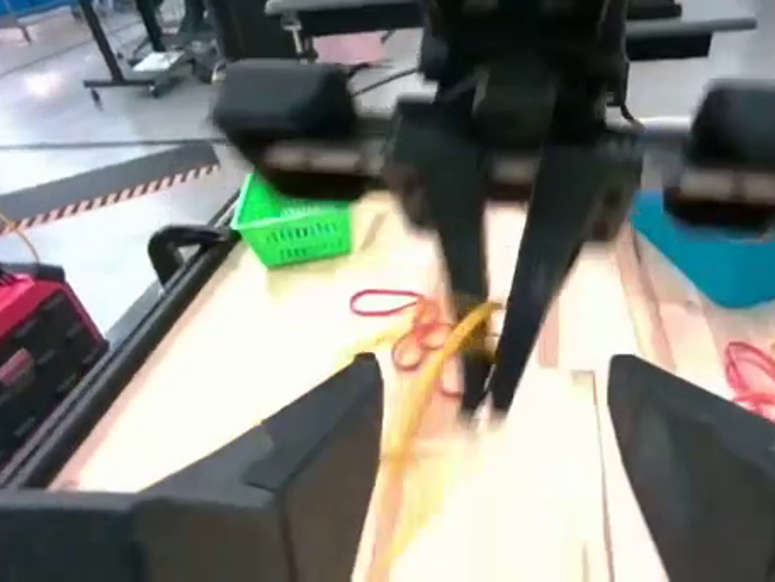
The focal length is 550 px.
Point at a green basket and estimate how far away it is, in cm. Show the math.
Location: (294, 232)
Edge pixels: (237, 212), (350, 250)
Apparent span = √((350 − 237)² + (250 − 212)²) = 119 px
True span ≈ 11.6 cm
Depth = focal length × true span / apparent span = 550 × 11.6 / 119 = 53.6 cm
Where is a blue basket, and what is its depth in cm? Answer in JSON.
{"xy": [746, 273], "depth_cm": 40.0}
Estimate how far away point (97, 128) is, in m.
3.492
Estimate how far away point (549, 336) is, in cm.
42.6
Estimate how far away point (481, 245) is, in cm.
16.1
